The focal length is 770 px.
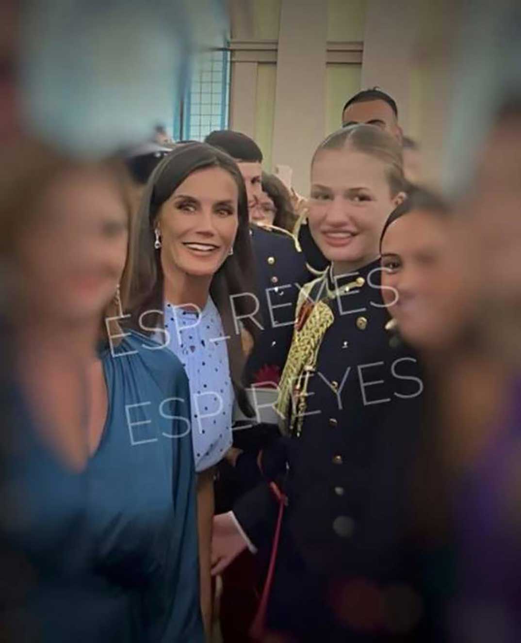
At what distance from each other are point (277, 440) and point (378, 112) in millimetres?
358

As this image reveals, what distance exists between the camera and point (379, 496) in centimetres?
80

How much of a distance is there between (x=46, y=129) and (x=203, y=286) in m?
0.23

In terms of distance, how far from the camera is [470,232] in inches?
29.5

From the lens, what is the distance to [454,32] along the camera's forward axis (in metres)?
0.73

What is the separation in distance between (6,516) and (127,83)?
472mm

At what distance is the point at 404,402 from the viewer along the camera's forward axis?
79 centimetres

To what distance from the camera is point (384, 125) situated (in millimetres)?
771

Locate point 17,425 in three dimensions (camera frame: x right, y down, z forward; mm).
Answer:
(-258, 111, 820)

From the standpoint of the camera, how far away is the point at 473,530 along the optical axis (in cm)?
78

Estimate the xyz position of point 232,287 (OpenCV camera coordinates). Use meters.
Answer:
(-0.03, -0.04, 0.82)

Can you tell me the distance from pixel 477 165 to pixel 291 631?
21.1 inches

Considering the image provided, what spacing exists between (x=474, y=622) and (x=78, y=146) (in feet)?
2.08

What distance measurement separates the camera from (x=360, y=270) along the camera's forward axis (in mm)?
785

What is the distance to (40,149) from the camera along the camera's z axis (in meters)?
0.79

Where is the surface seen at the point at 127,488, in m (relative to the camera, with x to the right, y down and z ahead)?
(-0.14, 0.18, 0.82)

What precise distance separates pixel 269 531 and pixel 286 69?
0.50 metres

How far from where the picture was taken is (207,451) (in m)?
0.84
